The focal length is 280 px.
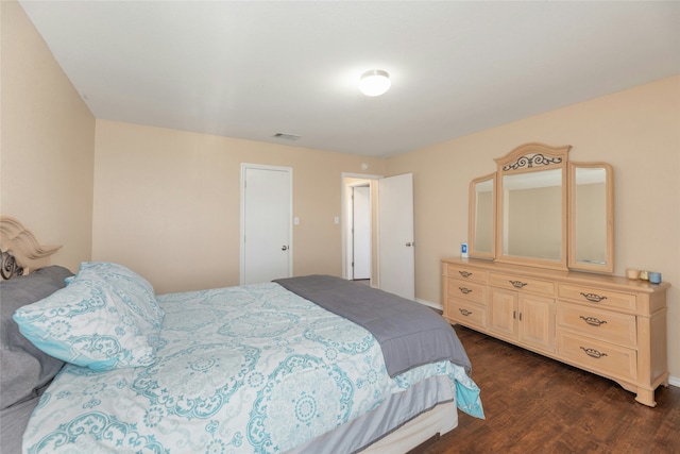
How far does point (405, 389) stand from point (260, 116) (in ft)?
9.23

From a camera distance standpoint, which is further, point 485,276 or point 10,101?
point 485,276

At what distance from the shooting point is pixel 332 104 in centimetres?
276

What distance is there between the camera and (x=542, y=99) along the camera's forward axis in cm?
263

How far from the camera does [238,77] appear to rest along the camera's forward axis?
2.25m

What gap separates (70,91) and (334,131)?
2.44m

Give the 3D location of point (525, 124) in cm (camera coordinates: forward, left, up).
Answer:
(310, -203, 112)

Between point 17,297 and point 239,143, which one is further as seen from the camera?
point 239,143

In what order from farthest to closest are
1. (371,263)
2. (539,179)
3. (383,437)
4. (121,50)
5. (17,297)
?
(371,263), (539,179), (121,50), (383,437), (17,297)

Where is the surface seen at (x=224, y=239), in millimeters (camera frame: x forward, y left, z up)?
(3730, 1516, -168)

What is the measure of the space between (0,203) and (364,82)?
2222 mm

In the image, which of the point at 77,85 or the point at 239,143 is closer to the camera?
the point at 77,85

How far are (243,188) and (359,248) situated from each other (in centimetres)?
316

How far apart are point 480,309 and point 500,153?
1.82m

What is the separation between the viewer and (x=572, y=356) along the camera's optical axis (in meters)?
2.37

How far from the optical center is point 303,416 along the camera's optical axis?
116cm

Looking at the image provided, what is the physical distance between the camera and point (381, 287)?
4992mm

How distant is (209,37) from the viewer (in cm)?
179

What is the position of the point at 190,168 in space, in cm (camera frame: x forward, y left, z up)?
(352, 185, 72)

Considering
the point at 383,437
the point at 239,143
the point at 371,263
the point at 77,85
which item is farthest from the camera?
the point at 371,263

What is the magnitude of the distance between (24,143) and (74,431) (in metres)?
1.64

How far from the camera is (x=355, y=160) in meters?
4.76

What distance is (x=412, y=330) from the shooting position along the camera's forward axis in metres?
1.58
